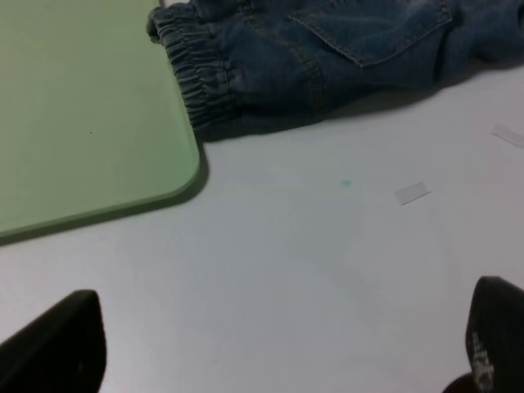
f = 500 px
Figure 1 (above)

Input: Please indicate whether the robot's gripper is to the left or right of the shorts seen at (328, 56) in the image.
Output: left
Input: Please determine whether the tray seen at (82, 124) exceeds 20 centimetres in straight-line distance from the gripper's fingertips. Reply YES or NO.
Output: YES
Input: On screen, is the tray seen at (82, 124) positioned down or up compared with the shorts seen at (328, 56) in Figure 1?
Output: down
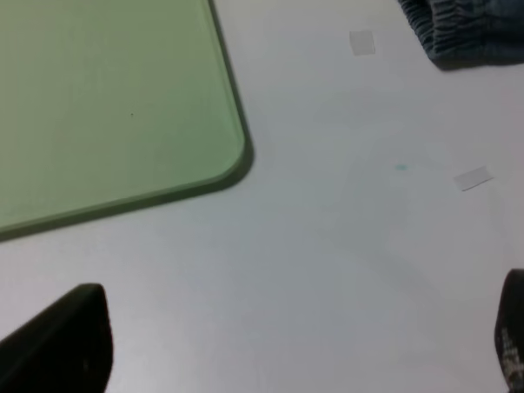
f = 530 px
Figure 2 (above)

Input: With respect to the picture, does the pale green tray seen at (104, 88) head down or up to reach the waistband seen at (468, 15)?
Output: up
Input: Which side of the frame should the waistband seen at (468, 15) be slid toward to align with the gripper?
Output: left
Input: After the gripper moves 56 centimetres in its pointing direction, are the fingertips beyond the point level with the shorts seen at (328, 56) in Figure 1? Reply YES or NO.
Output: YES
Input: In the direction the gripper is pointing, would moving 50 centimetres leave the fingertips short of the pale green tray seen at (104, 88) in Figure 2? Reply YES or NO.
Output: NO
